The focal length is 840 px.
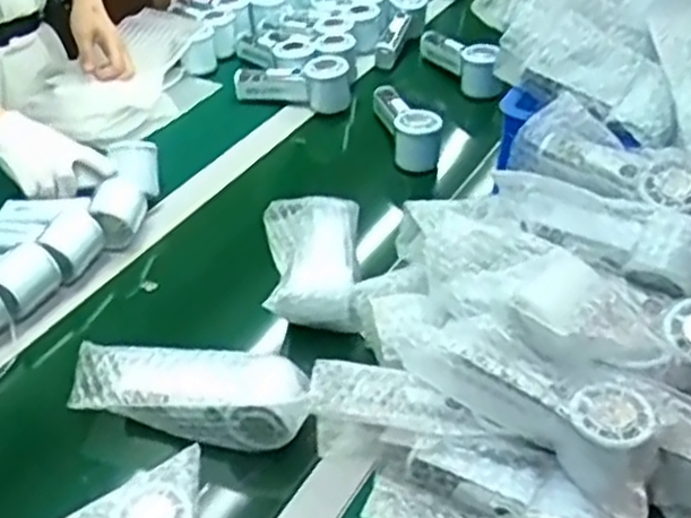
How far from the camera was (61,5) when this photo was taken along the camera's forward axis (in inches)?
43.35

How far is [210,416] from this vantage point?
2.242ft

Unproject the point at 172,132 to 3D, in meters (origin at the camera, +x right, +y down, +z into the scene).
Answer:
(-0.228, -0.166, 1.096)

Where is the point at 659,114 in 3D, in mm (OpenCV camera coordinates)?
(284, -130, 766)

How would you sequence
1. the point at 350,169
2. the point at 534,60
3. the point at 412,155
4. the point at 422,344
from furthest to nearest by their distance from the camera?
the point at 350,169, the point at 412,155, the point at 534,60, the point at 422,344

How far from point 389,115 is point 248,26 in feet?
1.087

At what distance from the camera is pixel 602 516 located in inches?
23.57

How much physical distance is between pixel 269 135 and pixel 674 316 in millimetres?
644

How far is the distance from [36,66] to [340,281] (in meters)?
0.545

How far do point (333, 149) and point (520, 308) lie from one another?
1.868ft

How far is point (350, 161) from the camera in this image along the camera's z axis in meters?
1.156

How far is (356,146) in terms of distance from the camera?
1.149 meters

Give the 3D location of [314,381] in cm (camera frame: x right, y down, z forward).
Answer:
(-2.5, 10.1, 68.6)

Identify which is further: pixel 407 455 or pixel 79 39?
pixel 79 39

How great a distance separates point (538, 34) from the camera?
0.822m

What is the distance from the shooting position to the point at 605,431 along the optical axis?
57.7 cm

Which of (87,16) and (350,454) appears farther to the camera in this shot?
(87,16)

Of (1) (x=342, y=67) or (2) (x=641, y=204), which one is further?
(1) (x=342, y=67)

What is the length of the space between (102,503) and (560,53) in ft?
1.865

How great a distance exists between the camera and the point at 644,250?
684 millimetres

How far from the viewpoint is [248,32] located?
1.239 metres

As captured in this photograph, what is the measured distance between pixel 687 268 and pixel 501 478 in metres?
0.224

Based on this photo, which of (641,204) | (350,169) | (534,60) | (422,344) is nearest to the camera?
(422,344)
